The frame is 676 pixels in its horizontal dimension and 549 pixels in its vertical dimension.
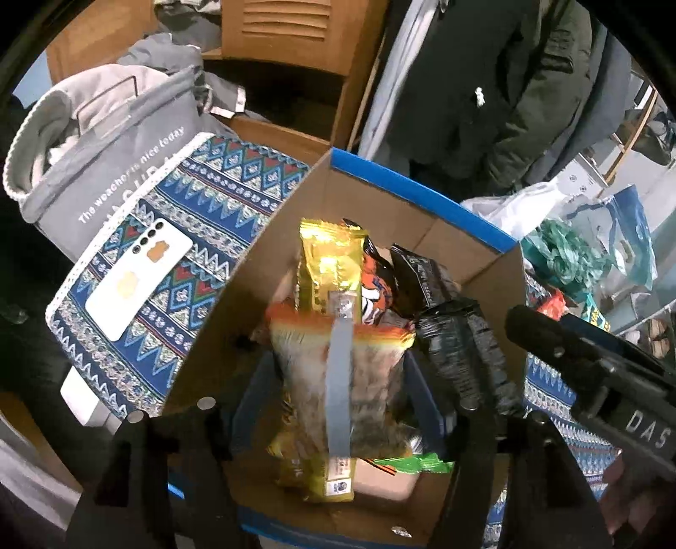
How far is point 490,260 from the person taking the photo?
26.4 cm

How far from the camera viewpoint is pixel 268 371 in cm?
10.3

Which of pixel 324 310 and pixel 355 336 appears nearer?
pixel 355 336

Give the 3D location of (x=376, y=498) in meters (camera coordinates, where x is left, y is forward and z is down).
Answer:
(-0.039, 0.189, 0.211)

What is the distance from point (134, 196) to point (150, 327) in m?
0.205

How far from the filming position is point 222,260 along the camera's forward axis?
0.928 feet

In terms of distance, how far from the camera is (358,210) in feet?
0.944

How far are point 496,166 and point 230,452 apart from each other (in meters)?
0.569

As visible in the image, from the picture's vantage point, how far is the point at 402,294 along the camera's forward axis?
0.793 ft

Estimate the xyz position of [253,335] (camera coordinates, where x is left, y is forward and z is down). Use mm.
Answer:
(76, 225, 46)

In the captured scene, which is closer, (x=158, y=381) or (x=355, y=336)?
(x=355, y=336)

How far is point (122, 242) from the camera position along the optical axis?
25.3 centimetres

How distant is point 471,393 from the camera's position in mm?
136

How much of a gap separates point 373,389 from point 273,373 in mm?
45

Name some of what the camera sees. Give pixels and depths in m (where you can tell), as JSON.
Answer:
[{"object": "grey fabric bag", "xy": [105, 160]}, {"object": "open cardboard box", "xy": [262, 270], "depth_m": 0.200}]

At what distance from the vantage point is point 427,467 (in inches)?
6.20

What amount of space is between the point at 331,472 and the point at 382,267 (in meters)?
0.185

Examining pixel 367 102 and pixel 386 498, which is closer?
pixel 386 498
